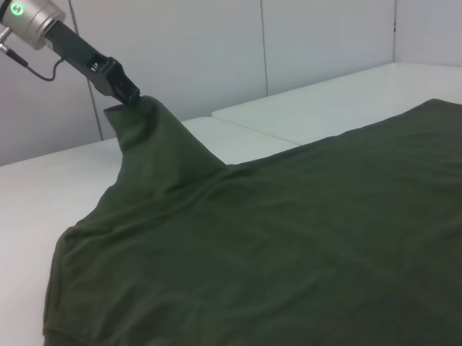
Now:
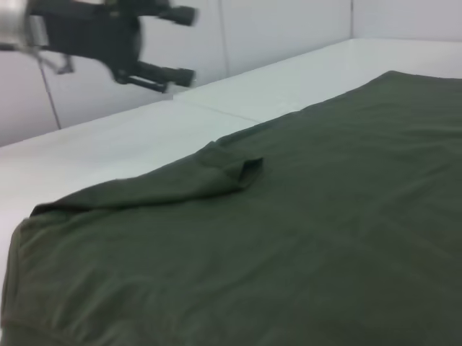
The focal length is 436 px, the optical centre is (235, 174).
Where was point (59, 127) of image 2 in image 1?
[102, 138]
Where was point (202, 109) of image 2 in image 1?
[241, 127]
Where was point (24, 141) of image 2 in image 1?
[69, 149]
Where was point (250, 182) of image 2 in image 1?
[287, 206]
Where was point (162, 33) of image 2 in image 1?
[205, 51]
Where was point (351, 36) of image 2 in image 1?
[393, 60]
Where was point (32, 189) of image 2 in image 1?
[75, 198]
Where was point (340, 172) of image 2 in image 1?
[380, 202]
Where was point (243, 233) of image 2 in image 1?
[280, 259]
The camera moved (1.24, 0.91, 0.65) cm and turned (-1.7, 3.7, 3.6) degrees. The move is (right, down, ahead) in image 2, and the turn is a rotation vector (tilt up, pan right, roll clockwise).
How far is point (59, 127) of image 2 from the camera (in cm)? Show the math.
Match in image 1: (102, 138)
Lens distortion: small
With the camera's turn undone = (102, 138) rotated by (1.7, -3.7, -3.6) degrees = (68, 134)
Shift in x = 68 - 59 = 9 px, too small to triangulate
Estimated depth: about 84.4 cm
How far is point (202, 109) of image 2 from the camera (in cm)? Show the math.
Match in image 1: (241, 127)
Lens distortion: small
With the camera's turn undone = (241, 127) rotated by (1.7, -3.7, -3.6) degrees = (209, 114)
Shift in x = 209 - 202 = 7 px, too small to triangulate
Estimated depth: about 80.1 cm
